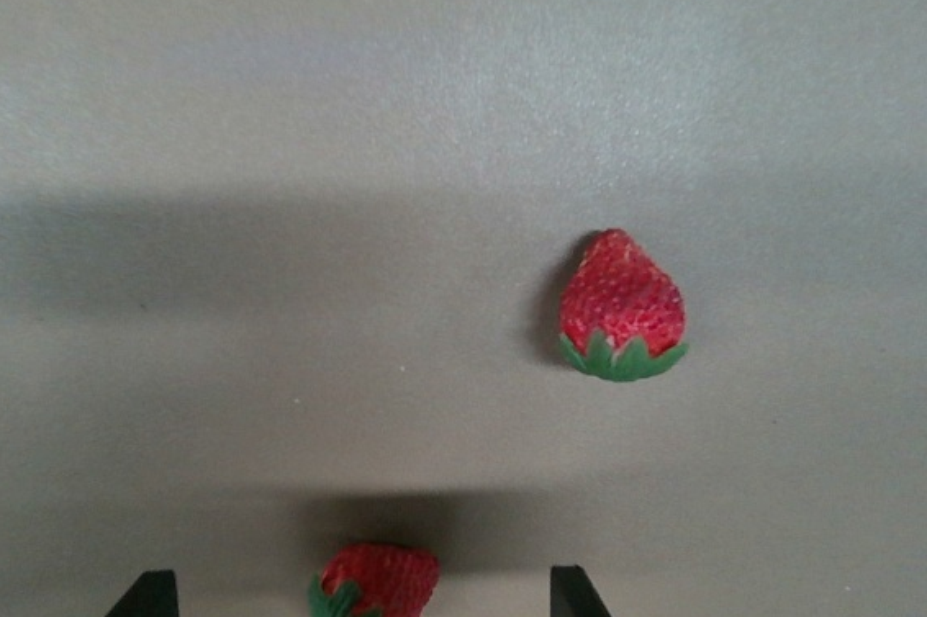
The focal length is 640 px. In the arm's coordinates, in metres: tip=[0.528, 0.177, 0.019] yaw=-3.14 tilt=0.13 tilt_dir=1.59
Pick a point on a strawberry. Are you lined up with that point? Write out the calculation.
Strawberry: at (623, 316)
Going straight down, the gripper lands at: (368, 544)
Gap right in the picture ~ 0.062 m
Gap up in the picture ~ 0.069 m
Picture right, in the arm's axes = (cos(yaw), sin(yaw)) = (cos(-3.14), sin(-3.14)) = (-1.000, -0.002)
Picture up, in the arm's axes = (-sin(yaw), cos(yaw)) = (0.002, -1.000)
Move = gap right * picture right + gap up * picture up = 0.062 * (-1.000, -0.002) + 0.069 * (0.002, -1.000) = (-0.062, -0.069) m
Target = tip + move = (0.528, 0.177) + (-0.062, -0.069) = (0.466, 0.108) m
Distance to move = sqrt((-0.062)**2 + (-0.069)**2) = 0.093 m
Lined up (within 0.02 m)? 0.093 >= 0.02, so no
